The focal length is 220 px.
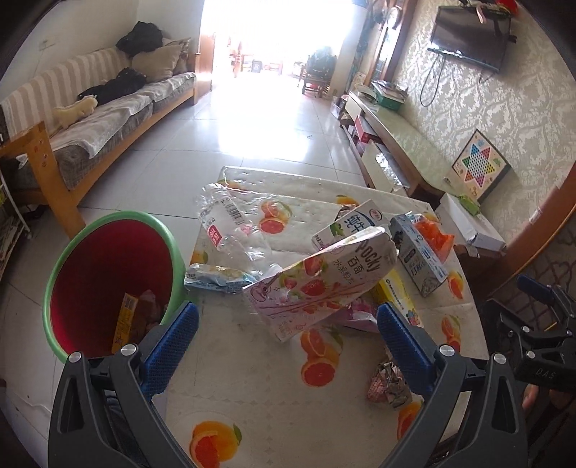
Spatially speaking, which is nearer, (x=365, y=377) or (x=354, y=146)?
(x=365, y=377)

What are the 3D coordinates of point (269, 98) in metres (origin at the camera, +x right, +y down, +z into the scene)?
(-0.233, -1.754, 2.285)

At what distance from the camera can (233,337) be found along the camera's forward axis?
23.8 cm

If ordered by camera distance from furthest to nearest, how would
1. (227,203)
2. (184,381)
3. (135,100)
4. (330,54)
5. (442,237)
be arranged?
(330,54), (135,100), (442,237), (227,203), (184,381)

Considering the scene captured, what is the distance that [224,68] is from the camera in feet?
8.04

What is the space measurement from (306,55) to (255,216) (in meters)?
3.33

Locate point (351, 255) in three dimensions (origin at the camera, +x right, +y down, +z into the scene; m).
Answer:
(0.058, 0.012, 0.199)

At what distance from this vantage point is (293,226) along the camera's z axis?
0.37 meters

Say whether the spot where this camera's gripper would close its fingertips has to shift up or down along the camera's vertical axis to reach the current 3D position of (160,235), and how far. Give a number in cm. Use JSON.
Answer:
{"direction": "up", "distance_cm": 4.3}

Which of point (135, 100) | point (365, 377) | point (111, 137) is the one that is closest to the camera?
point (365, 377)

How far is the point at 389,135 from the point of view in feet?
3.32

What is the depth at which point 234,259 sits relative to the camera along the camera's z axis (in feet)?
0.98

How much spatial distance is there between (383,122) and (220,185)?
49.11 inches

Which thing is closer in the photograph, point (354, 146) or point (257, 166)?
point (257, 166)

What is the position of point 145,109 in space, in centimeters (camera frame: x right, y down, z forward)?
(-90.5, -83.8, 99.6)

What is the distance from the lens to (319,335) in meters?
0.26

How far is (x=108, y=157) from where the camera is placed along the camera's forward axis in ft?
2.67

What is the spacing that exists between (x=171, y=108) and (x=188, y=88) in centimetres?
36.7

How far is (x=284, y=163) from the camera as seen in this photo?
1.32m

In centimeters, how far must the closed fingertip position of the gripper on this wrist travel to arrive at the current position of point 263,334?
14.3

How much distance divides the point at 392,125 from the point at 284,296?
4.580 feet

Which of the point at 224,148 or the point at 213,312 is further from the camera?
the point at 224,148

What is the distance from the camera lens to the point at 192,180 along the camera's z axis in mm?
1071

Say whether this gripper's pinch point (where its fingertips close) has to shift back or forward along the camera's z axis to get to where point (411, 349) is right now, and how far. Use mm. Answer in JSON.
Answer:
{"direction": "back", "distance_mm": 59}

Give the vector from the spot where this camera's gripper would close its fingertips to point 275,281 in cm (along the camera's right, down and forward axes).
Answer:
(-1.2, 0.4, 8.8)

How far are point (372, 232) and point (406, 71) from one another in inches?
82.33

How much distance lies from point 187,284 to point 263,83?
3.70 m
